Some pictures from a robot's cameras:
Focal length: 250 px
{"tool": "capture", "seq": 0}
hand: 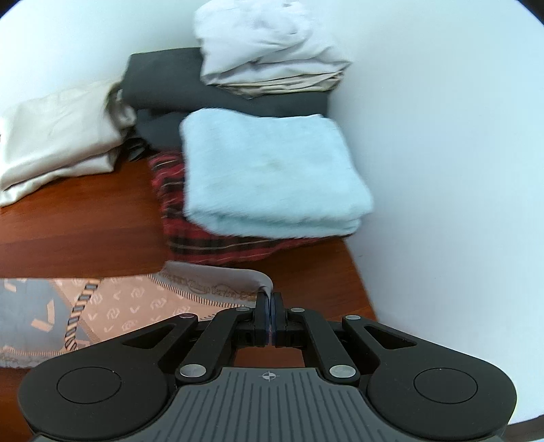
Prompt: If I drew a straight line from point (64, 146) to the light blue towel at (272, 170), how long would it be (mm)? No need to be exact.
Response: 310 millimeters.

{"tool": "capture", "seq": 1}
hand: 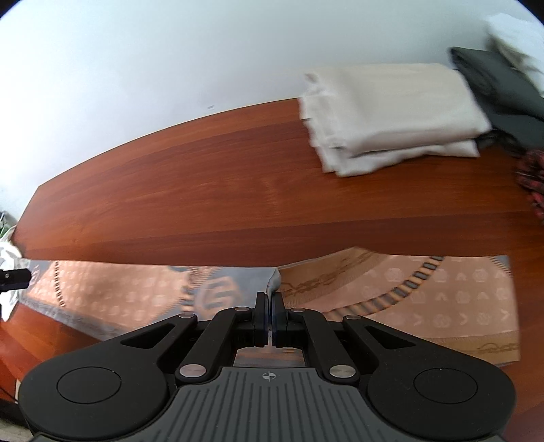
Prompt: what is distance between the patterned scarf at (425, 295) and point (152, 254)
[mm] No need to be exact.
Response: 373 millimeters.

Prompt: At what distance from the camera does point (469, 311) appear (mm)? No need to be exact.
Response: 207 millimeters.

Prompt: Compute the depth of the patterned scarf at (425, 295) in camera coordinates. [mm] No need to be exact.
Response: 230 millimeters.

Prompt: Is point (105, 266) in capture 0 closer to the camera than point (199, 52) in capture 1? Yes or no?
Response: Yes.

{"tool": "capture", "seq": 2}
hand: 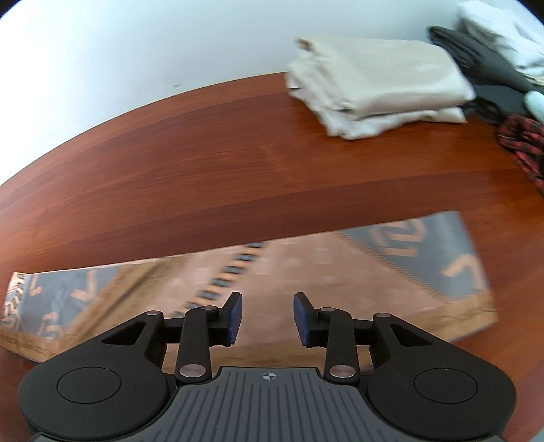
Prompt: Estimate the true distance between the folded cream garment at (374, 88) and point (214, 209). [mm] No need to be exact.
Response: 259 millimeters.

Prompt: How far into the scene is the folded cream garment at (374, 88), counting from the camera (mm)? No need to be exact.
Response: 276 millimeters.

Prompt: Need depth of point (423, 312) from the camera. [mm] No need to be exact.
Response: 191 millimeters.

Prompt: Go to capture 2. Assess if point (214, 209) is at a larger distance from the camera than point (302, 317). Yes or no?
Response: Yes.

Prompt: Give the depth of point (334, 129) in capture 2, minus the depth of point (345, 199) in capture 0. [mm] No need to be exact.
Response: 62 millimeters.

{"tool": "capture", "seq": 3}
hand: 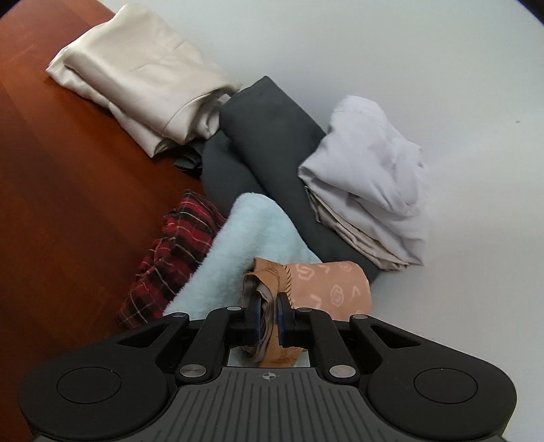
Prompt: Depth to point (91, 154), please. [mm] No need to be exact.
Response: 242 millimeters.

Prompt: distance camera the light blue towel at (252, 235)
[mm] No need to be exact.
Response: 203 millimeters.

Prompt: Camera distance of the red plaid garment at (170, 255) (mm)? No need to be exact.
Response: 193 millimeters.

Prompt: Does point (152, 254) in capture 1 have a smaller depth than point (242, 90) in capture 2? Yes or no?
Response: Yes.

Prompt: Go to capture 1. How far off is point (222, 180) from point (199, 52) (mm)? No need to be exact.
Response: 310 millimeters.

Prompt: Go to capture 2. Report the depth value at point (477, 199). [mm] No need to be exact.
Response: 246 millimeters.

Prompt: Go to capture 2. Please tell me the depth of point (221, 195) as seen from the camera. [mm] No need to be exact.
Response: 289 millimeters.

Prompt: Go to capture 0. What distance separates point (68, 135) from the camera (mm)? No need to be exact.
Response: 265 millimeters.

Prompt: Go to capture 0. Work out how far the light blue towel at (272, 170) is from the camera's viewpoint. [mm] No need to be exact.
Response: 243 millimeters.

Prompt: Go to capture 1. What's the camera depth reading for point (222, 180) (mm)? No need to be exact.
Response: 411 millimeters.

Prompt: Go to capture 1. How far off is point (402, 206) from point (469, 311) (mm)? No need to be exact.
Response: 159 millimeters.

